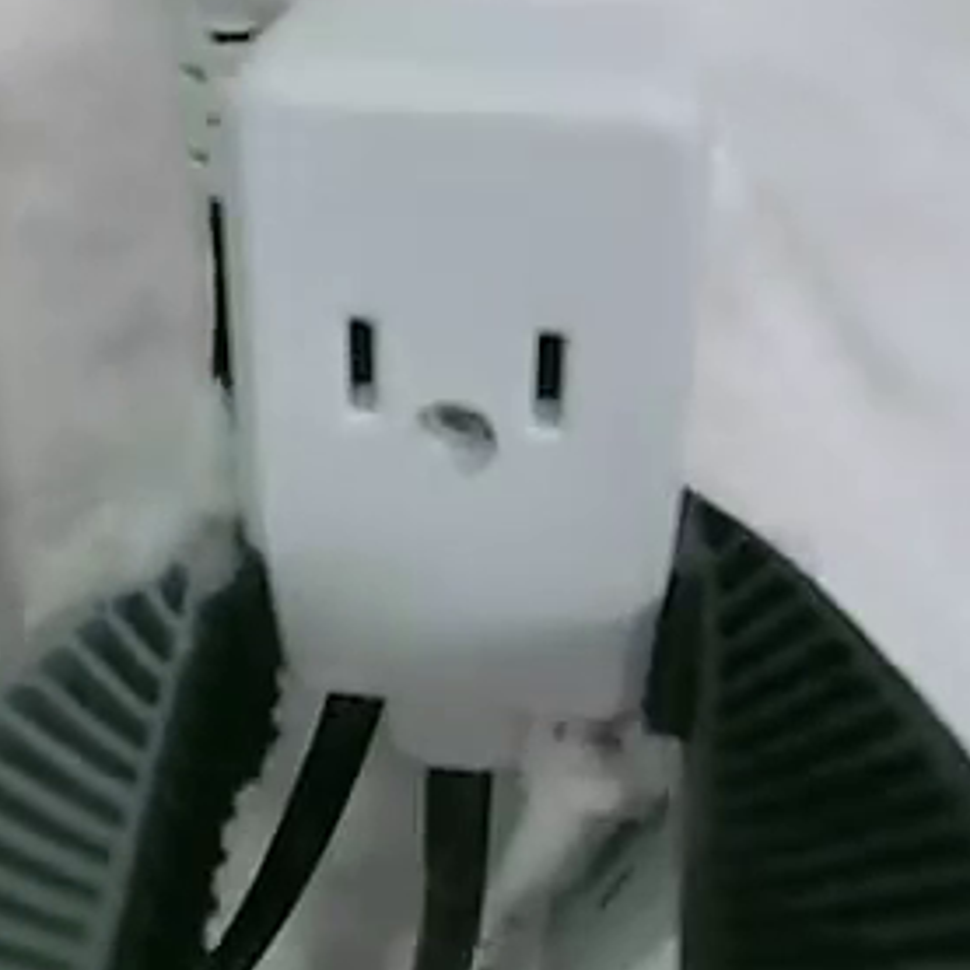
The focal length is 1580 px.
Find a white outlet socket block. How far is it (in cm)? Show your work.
Pixel: (467, 176)
Endpoints: (239, 381), (688, 381)
Apparent span = 688 − 239 = 449 px
True span ≈ 3.0 cm
Distance = focal length × true span / apparent span = 1580 × 3.0 / 449 = 10.6 cm
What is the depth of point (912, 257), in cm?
13.9
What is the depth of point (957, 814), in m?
0.091
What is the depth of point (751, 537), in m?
0.118
